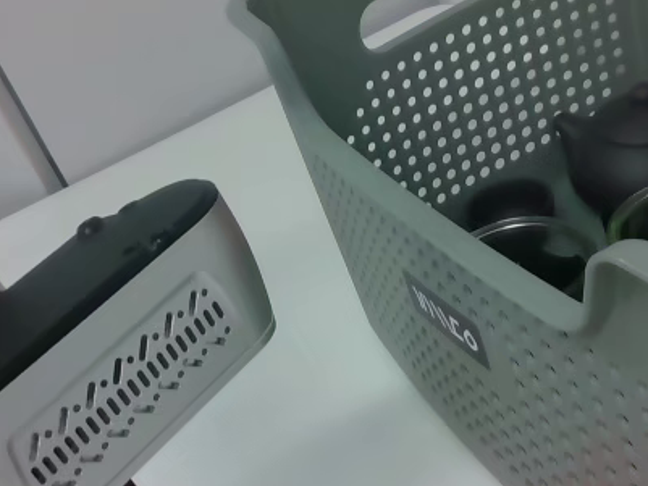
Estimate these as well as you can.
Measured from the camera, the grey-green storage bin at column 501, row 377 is 0.343 m away.
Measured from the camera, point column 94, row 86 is 0.796 m away.
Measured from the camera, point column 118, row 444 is 0.240 m away.
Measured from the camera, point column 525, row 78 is 0.564 m away.
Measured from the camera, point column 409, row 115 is 0.539 m away.
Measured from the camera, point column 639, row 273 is 0.219 m away.
